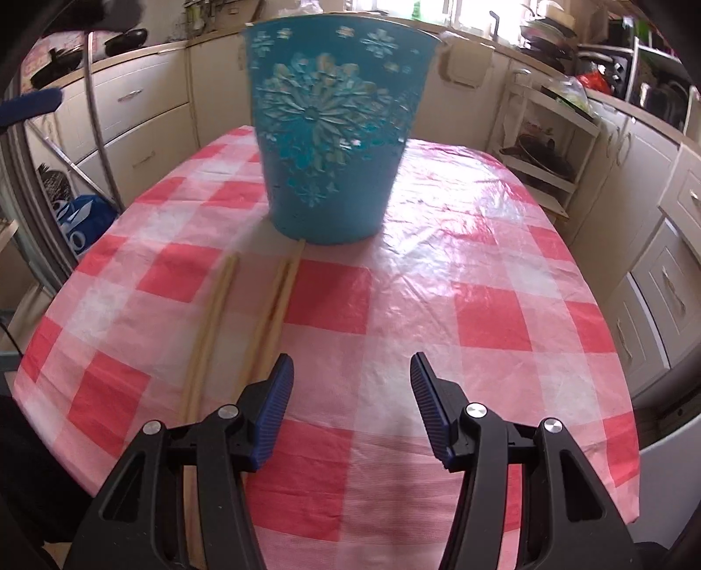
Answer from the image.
[request] Which has the larger distance to the camera, the loose chopsticks located at (280, 315) or the basket located at (333, 132)?
[reply] the loose chopsticks
[request] Which has the larger distance to the camera, the surface at (203, 126) or the surface at (402, 151)?
[reply] the surface at (203, 126)
[request] Which has the larger distance to the camera, the surface at (531, 450) or the surface at (400, 128)?
[reply] the surface at (400, 128)
[request] Which has the larger distance to the camera, the surface at (228, 115) or the surface at (320, 169)?
[reply] the surface at (228, 115)
[request] Camera distance of the surface at (412, 86), in centimetres?
[reply] 12.1 cm
[request] Between the loose chopsticks located at (280, 315) and the surface at (228, 115), how far is it, in centimetres?
[reply] 140.3 cm
